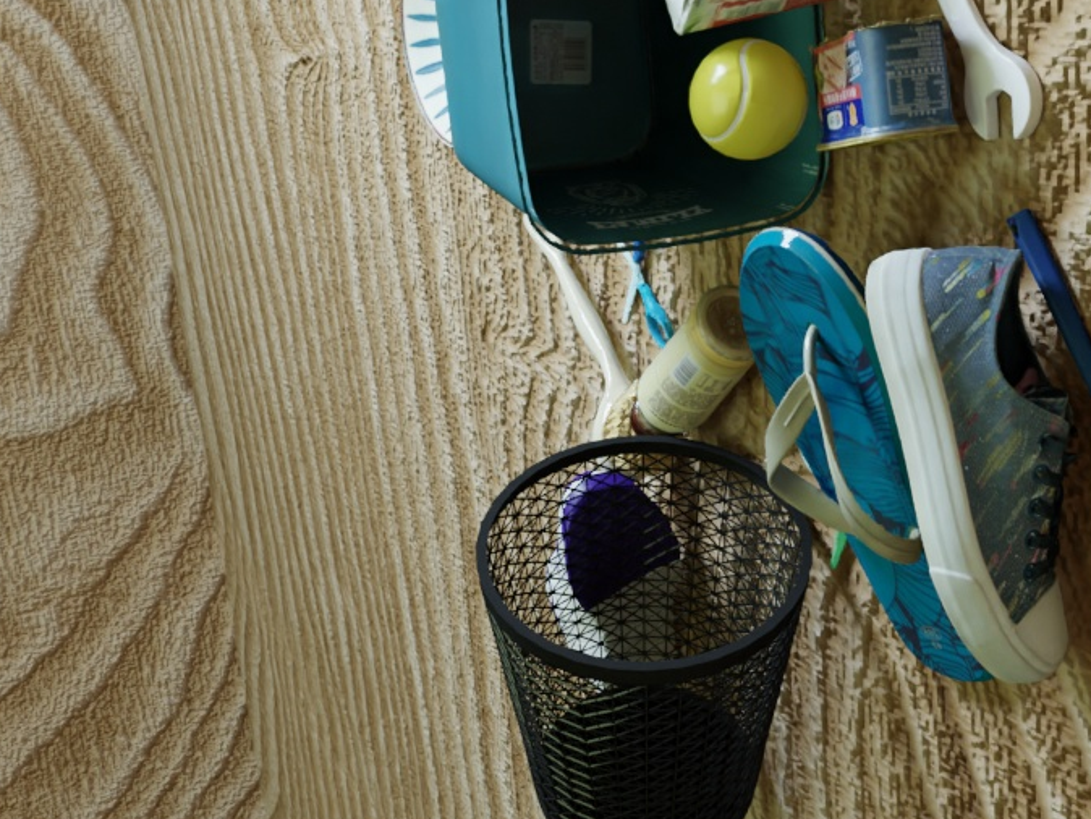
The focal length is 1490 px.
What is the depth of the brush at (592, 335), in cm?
117.0
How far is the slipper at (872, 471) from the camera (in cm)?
81.5
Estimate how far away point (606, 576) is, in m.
1.14
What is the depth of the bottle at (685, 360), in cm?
102.7
